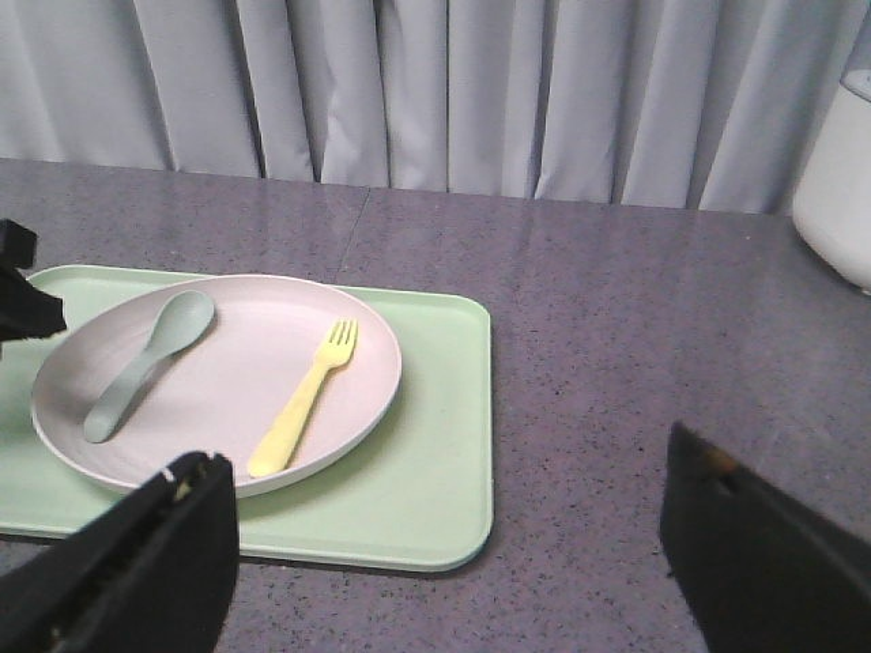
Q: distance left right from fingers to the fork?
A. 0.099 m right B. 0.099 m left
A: B
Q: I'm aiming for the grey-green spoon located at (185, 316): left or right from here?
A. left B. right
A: A
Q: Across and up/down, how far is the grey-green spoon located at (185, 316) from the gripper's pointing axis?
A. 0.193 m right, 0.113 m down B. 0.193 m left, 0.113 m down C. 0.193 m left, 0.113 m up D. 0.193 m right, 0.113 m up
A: B
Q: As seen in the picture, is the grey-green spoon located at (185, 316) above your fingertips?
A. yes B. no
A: A
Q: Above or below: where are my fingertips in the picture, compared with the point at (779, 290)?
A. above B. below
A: B
